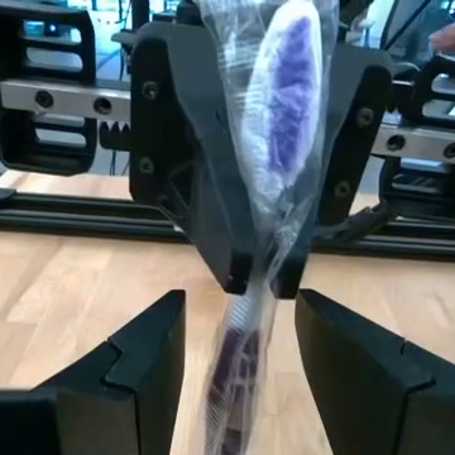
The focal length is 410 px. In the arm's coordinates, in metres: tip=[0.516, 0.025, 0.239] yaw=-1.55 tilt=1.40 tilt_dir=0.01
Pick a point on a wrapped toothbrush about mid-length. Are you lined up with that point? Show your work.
Wrapped toothbrush about mid-length: at (257, 276)
Spot straight below the gripper: (239, 303)
Offset right in the image ≈ 0.000 m
Offset up in the image ≈ -0.018 m, after correcting for the viewing angle (in raw pixels, the point is above the landing spot)
Image right, in the arm's axes = (cos(yaw), sin(yaw)) = (cos(-1.55), sin(-1.55)) = (0.021, -1.000)
Image up, in the arm's axes = (-sin(yaw), cos(yaw)) = (1.000, 0.021)
Move = offset right × image right + offset up × image up = 0.000 × (0.021, -1.000) + (-0.018) × (1.000, 0.021) = (-0.018, 0.000) m
New position = tip + move = (0.516, 0.025) + (-0.018, 0.000) = (0.498, 0.025) m
Length of the move = √((-0.018)² + 0.000²) = 0.018 m
Lined up (within 0.02 m)? 0.018 < 0.02, so yes
